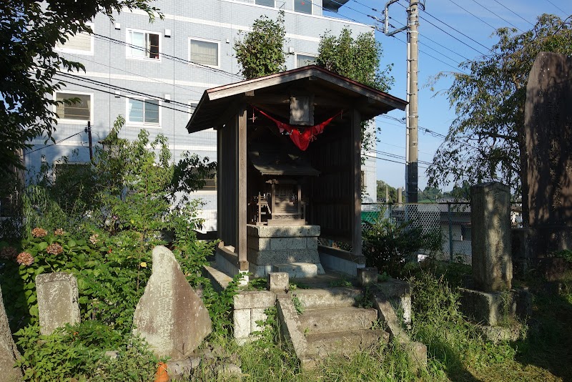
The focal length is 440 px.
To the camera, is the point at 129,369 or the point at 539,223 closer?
the point at 129,369

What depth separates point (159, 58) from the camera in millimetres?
21938

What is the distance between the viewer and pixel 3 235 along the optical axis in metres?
8.92

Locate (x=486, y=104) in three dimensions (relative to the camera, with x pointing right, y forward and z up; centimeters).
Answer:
(609, 1349, 264)

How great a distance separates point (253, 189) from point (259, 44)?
15.6ft

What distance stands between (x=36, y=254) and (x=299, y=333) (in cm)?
366

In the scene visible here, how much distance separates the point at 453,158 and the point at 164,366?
11.8 meters

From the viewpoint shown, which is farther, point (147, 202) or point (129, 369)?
point (147, 202)

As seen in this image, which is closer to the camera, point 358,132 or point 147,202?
point 147,202

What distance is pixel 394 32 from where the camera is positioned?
18.2 meters

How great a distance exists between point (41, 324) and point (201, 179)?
847cm

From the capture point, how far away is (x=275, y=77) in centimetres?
809

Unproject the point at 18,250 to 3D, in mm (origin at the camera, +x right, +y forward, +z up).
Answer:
(-3496, 5801, -779)

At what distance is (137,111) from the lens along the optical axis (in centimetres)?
2159

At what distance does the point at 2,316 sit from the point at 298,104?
5.97 meters

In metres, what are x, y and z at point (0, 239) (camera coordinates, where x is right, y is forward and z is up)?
(-5.39, 8.38, -0.91)

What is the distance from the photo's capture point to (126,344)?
17.2ft

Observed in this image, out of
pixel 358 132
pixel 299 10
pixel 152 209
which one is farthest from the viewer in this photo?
pixel 299 10

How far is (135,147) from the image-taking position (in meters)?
12.3

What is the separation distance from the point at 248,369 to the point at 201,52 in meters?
19.9

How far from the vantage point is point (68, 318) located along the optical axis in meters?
5.37

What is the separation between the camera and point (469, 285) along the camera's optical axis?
7738 millimetres

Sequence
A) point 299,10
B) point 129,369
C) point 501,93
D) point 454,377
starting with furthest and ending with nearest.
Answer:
1. point 299,10
2. point 501,93
3. point 454,377
4. point 129,369
